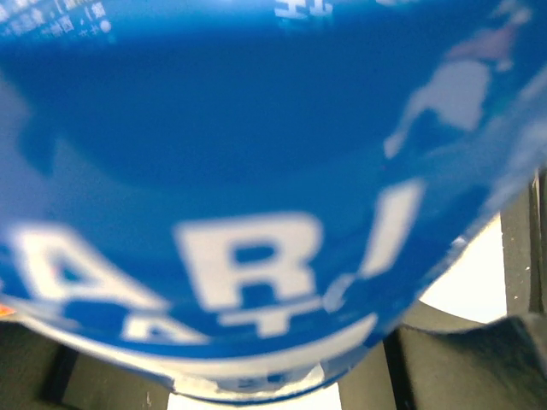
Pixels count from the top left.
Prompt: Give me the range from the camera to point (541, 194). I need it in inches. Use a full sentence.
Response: The camera sees point (541, 194) at a depth of 9.7 in.

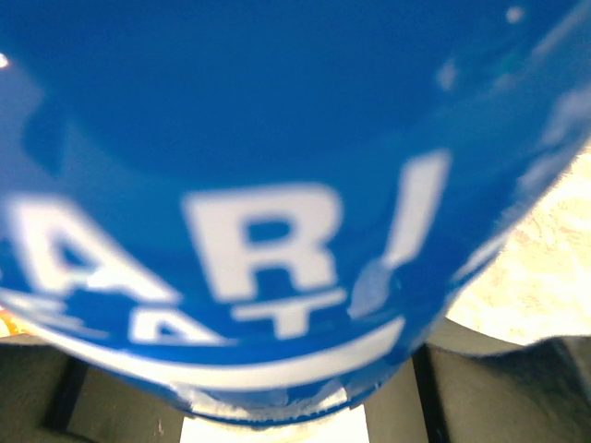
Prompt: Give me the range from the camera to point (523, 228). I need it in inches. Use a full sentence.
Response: The camera sees point (523, 228) at a depth of 9.5 in.

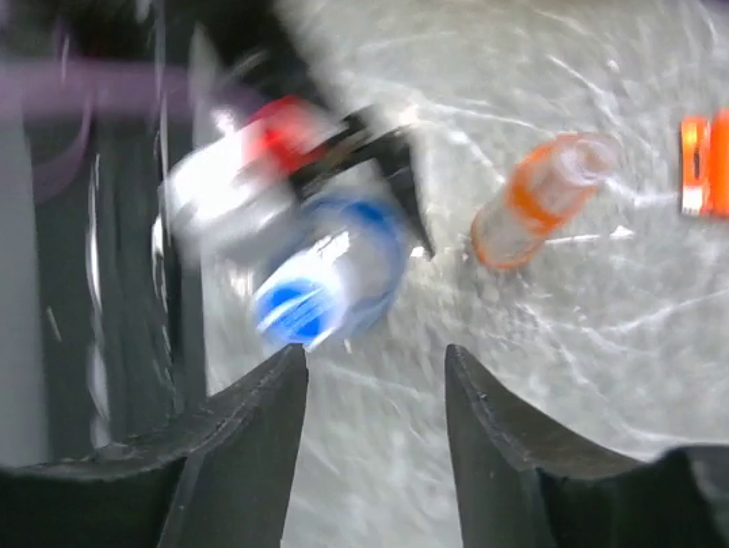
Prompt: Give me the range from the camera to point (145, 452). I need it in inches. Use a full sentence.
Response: The camera sees point (145, 452) at a depth of 3.0 in.

